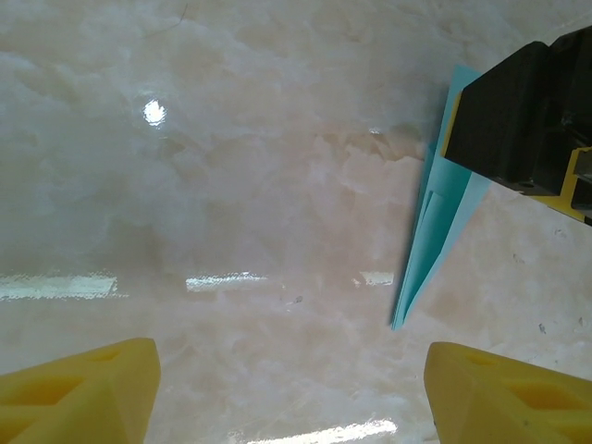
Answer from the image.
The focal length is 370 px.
### Roughly how much farther back than the spot at pixel (28, 301) is the spot at pixel (321, 79)? A rough figure will do.
Estimated 7 centimeters.

### Guess how far the spot at pixel (396, 282) is from the lens. A rough figure will do.
It's about 24 centimeters away.

### Would the spot at pixel (447, 191) be more than 10 centimeters from the camera in this shot? (Y/N)
Y

### distance from the spot at pixel (321, 79) to the spot at pixel (370, 111)? A rough figure will do.
Best guess: 4 centimeters.

### Does the spot at pixel (370, 111) sit beyond the 10 centimeters mark from the camera? (Y/N)
Y

### So how far away from us is the spot at pixel (359, 424) in this picture? A rough figure will do.
Somewhere near 21 centimeters.

